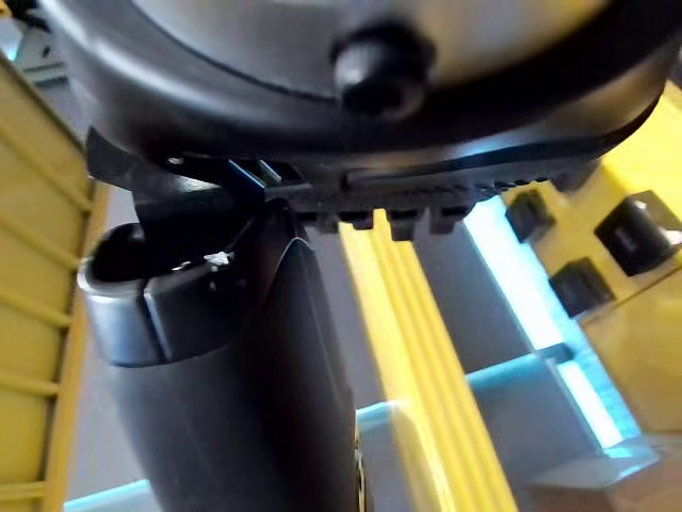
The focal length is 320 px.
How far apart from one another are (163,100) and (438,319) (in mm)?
261

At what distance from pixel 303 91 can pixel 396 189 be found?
0.106 feet

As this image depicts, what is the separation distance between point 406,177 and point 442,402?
0.233 m

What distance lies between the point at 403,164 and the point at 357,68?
0.065 ft

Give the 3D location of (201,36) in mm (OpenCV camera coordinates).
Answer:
(-21, -32, 45)

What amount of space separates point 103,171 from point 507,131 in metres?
0.078

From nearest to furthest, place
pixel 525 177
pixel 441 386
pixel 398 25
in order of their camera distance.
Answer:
pixel 398 25 → pixel 525 177 → pixel 441 386

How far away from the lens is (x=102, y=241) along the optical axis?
6.3 cm

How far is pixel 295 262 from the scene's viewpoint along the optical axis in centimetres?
6.6

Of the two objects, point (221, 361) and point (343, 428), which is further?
point (343, 428)

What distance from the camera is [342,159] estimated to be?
0.187ft

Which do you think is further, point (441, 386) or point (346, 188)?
point (441, 386)

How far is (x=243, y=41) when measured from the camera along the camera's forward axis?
0.148ft

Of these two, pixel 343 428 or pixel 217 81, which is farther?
pixel 343 428

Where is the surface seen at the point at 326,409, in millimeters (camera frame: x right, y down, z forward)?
(-4, 32, 70)

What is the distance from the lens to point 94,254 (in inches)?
2.40

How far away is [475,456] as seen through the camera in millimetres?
240

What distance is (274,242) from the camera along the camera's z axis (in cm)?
6.1

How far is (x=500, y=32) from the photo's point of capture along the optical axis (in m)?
0.045

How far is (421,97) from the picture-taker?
4.9 centimetres

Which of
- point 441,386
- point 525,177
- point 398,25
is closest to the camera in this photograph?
point 398,25

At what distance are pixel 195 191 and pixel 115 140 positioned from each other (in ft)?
0.051

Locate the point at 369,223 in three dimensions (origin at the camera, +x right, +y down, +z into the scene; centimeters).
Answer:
(0.7, -1.3, 10.6)
